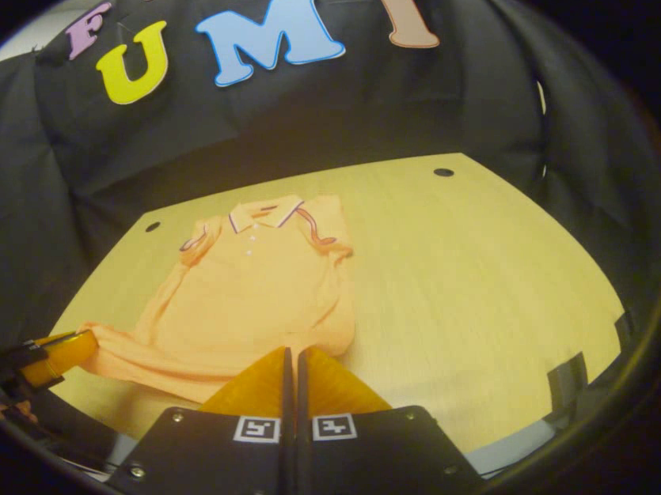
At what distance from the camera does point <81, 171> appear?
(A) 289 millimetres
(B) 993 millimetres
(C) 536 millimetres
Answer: (C)
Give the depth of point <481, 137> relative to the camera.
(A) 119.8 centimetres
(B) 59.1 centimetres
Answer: (B)
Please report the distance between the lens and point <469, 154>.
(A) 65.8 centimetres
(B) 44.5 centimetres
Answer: (A)
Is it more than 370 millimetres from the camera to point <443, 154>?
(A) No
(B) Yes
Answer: (B)
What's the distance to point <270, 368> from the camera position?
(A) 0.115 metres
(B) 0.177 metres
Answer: (A)
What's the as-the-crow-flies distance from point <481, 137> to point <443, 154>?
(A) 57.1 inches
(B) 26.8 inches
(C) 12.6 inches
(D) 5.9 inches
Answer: (D)
